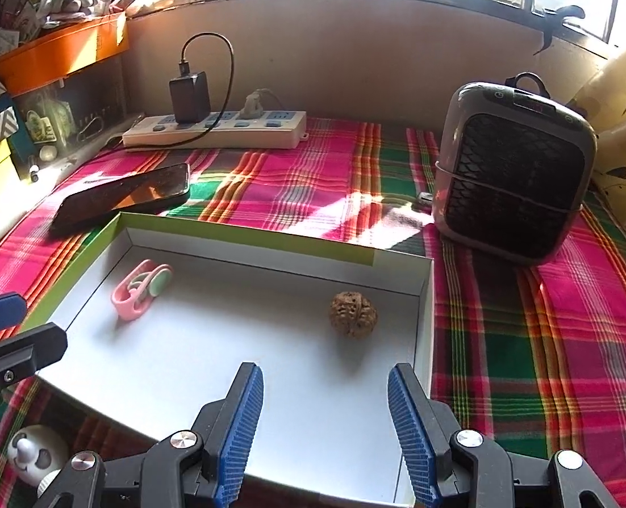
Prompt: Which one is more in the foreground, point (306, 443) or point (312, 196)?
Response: point (306, 443)

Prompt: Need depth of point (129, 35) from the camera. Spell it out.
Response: forty-nine centimetres

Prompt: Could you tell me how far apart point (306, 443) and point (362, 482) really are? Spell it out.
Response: three centimetres

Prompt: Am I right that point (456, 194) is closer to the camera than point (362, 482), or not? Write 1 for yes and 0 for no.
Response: 0

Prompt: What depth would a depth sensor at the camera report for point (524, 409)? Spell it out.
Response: sixteen centimetres

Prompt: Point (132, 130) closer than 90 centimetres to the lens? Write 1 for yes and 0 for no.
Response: 1

